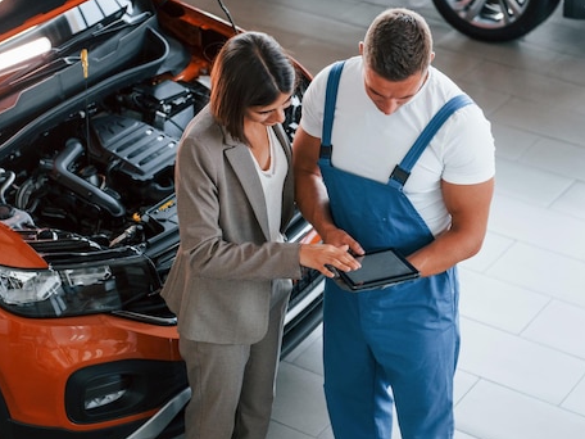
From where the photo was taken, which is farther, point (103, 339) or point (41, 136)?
point (41, 136)

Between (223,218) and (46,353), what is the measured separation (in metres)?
0.56

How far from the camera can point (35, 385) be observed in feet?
9.38

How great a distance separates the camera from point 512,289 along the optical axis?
421 centimetres

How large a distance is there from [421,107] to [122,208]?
3.57ft

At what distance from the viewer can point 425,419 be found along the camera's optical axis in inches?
115

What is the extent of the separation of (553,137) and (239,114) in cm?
292

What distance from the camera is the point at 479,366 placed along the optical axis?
12.6ft

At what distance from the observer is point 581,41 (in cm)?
614

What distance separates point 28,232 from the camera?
3.03m

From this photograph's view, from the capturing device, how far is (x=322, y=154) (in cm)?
276

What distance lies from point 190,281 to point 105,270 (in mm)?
312

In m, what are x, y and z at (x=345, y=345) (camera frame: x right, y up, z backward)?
(0.14, -0.33, -2.98)

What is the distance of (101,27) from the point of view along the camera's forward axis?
3.79 metres

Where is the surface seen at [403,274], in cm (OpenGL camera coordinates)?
(25, -13, -265)

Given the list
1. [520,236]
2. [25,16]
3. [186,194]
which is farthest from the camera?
[520,236]

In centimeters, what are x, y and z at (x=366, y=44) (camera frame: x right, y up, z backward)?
(17, 39, -259)

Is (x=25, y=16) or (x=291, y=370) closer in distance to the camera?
(x=25, y=16)

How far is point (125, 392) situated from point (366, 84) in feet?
3.31

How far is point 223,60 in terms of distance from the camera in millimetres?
2603

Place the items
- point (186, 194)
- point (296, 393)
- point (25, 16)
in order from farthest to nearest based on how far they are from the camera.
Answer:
point (296, 393) → point (25, 16) → point (186, 194)

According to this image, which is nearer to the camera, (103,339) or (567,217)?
(103,339)

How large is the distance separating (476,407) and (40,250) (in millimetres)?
1509
